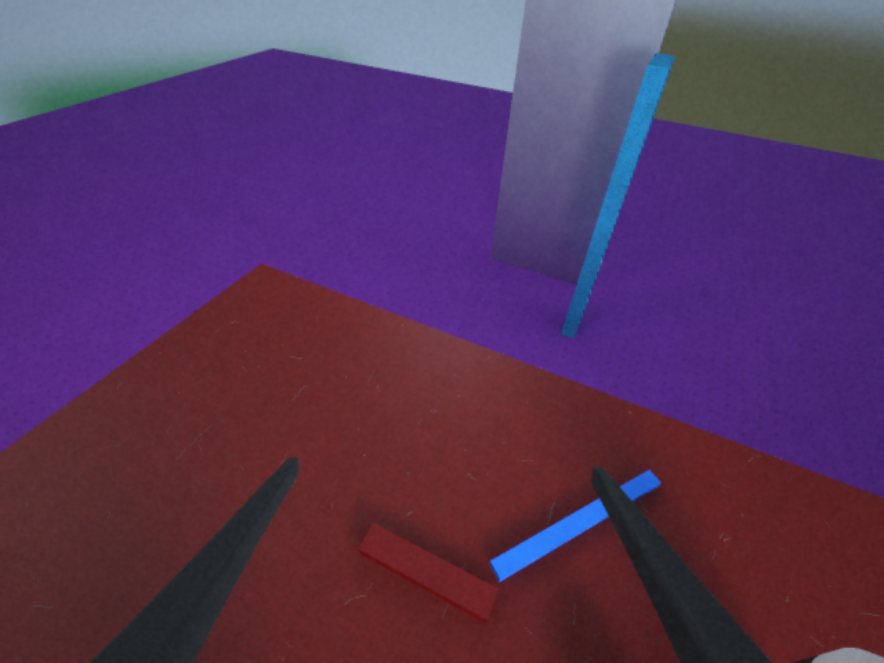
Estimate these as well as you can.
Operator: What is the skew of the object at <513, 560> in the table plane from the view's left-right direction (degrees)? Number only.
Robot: 27
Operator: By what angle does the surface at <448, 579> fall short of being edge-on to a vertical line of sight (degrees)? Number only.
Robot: 90
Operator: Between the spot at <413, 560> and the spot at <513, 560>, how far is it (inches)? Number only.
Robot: 3.6
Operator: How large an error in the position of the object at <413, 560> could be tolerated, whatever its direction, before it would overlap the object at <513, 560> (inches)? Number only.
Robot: 0.4
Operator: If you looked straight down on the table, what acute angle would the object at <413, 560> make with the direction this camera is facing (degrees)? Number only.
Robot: 66
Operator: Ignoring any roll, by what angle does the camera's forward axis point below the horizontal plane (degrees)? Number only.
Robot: 45
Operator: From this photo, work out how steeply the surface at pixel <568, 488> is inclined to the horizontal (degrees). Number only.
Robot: 0
